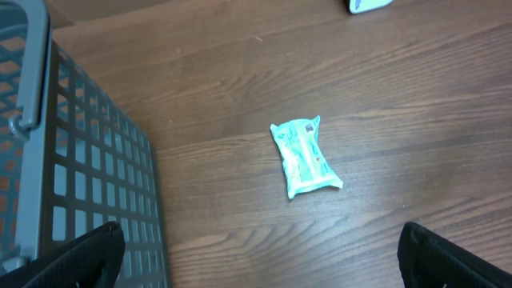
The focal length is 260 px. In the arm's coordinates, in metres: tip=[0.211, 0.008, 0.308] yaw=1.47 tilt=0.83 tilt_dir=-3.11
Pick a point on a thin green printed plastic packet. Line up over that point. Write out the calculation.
Thin green printed plastic packet: pixel (310, 174)
Spot straight below the gripper: (285, 242)
Offset right in the image ≈ 0.041 m
Offset up in the image ≈ 0.096 m
Image right, in the arm's axes = (cos(yaw), sin(yaw)) = (cos(1.47), sin(1.47)) = (0.101, 0.995)
Image up, in the arm's axes = (-sin(yaw), cos(yaw)) = (-0.995, 0.101)
Move = offset right × image right + offset up × image up = 0.041 × (0.101, 0.995) + 0.096 × (-0.995, 0.101) = (-0.091, 0.050) m
New position = tip + move = (0.211, 0.008) + (-0.091, 0.050) = (0.120, 0.058) m
Distance to move = √((-0.091)² + 0.050²) = 0.104 m
Lined up to begin with (within 0.02 m)? 0.104 ≥ 0.02, so no
